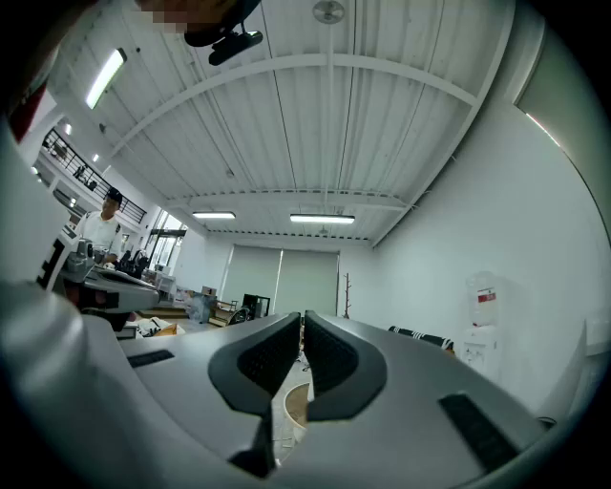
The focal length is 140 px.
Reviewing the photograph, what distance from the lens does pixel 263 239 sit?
14.594ft

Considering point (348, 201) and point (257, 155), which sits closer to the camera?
point (257, 155)

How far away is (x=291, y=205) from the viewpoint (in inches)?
103.66

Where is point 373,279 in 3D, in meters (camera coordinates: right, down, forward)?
(1.891, 0.999, 3.620)

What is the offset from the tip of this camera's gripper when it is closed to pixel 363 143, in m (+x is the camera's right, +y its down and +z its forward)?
(0.755, -1.301, 1.430)

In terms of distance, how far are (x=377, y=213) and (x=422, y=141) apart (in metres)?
1.68

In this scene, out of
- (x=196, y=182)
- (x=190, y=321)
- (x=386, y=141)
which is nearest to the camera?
(x=386, y=141)

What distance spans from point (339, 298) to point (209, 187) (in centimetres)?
397.9

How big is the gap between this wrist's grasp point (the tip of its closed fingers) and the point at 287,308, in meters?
4.17

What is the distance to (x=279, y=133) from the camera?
1521mm

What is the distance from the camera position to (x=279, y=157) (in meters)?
1.86

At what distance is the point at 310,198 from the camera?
8.075ft

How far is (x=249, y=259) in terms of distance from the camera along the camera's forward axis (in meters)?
4.50

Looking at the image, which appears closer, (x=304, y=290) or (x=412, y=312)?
(x=412, y=312)

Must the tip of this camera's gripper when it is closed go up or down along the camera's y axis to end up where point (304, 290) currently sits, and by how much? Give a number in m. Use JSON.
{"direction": "down", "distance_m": 1.317}

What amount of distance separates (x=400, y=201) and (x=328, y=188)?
4.260 ft

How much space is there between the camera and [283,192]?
2545 mm

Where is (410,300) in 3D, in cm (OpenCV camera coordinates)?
(182.6, 98.8, 203.3)

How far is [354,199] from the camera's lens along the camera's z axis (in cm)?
235.8

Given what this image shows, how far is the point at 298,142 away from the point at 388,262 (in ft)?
10.00

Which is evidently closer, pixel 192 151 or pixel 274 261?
pixel 192 151

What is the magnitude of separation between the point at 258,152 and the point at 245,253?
3490 millimetres

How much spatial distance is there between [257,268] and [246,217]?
169.1 centimetres

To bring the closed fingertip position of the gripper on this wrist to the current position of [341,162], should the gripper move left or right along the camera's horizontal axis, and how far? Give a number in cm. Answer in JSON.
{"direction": "right", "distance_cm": 53.8}

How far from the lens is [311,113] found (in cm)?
126.9

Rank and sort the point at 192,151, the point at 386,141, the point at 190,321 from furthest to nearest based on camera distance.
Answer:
the point at 190,321 → the point at 192,151 → the point at 386,141

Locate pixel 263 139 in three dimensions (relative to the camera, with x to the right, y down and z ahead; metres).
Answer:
(-0.520, -1.337, 1.610)
